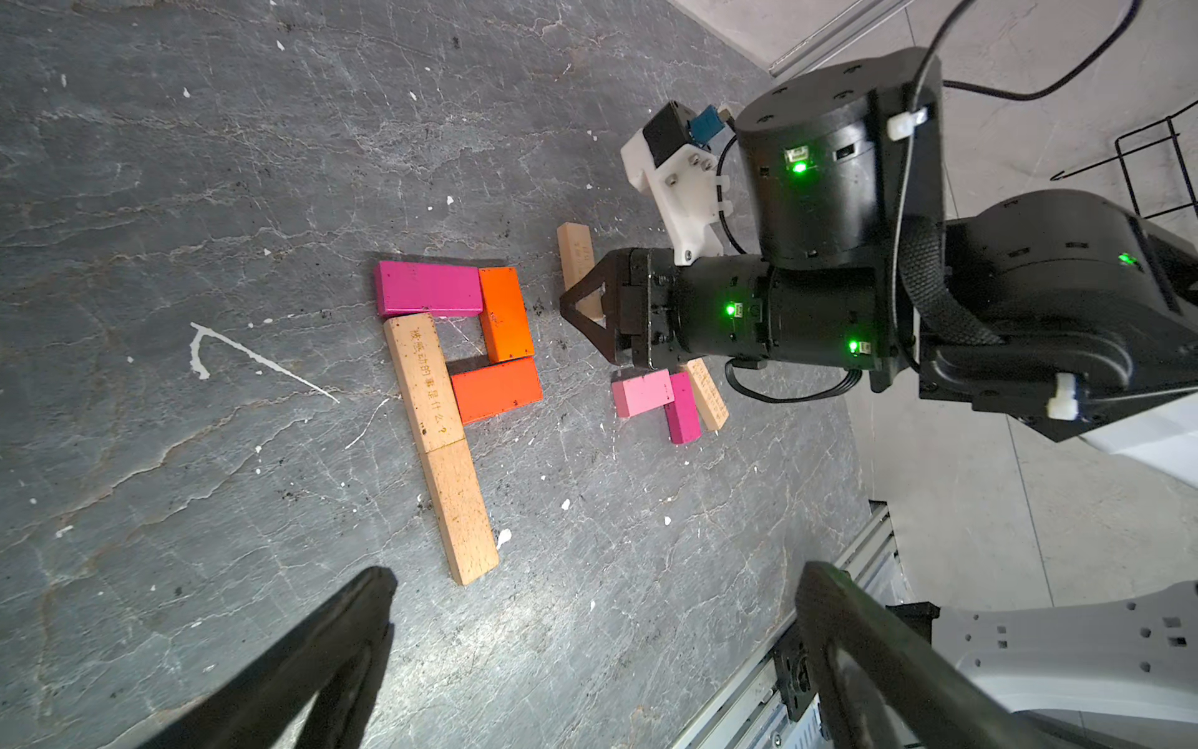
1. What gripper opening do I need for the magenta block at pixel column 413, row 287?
about 0.028m
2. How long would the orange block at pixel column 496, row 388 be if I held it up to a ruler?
about 0.057m
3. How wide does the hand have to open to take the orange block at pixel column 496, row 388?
about 0.029m
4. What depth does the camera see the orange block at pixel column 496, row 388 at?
about 0.271m
